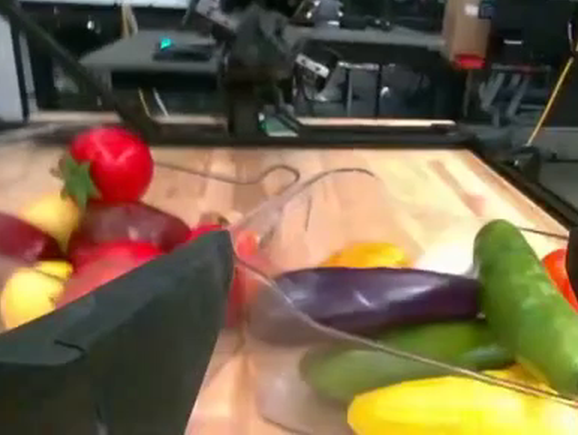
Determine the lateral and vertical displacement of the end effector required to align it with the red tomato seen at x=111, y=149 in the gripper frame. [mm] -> 211 millimetres to the left and 66 millimetres down
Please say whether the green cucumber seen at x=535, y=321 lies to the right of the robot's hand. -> yes
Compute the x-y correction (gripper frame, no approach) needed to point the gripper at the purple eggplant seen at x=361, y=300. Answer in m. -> 0.011 metres to the left and 0.112 metres down
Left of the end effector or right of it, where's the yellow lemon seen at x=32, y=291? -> left
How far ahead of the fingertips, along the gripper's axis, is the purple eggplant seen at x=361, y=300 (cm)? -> 13.6 centimetres
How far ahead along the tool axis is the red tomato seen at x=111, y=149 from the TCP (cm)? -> 27.1 centimetres
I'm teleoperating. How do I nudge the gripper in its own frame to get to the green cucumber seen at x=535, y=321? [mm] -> 69 millimetres to the right, 88 millimetres down and 87 millimetres forward
